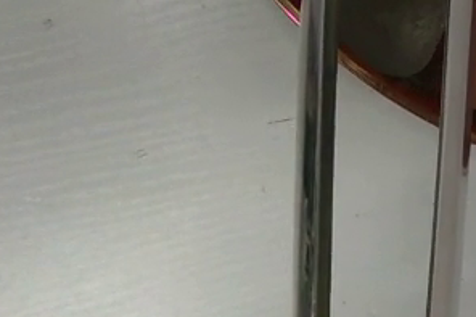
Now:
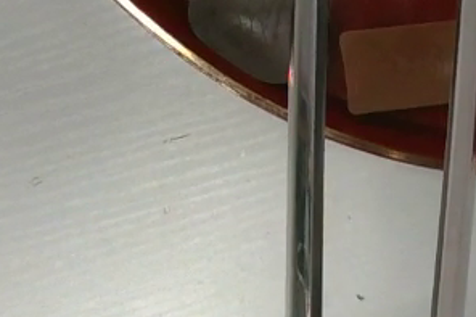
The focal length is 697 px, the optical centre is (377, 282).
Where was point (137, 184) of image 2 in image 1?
[239, 162]
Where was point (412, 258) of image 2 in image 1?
out of view
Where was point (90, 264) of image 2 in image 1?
[186, 237]
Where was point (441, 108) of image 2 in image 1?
out of view
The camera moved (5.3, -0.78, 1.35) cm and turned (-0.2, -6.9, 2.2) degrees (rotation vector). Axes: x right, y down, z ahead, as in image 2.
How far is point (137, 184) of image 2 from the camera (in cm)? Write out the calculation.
In image 1: (239, 162)
Lens distortion: small
With the camera's turn undone = (239, 162) rotated by (0.2, 6.9, -2.2) degrees = (320, 165)
Shift in x = 320 - 137 = 183 px
Pixels from centre = 320 - 377 = -57 px
Depth = (focal length * move right - pixels from centre * move ahead) / shift = (697 * 5.3 - (-57) * 1.35) / 183 = (3694.1 - (-76.95)) / 183 = 3771.05 / 183 = 20.6 cm
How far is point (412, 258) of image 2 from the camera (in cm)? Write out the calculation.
In image 1: out of view, so can't triangulate
Depth ≈ 21.5 cm
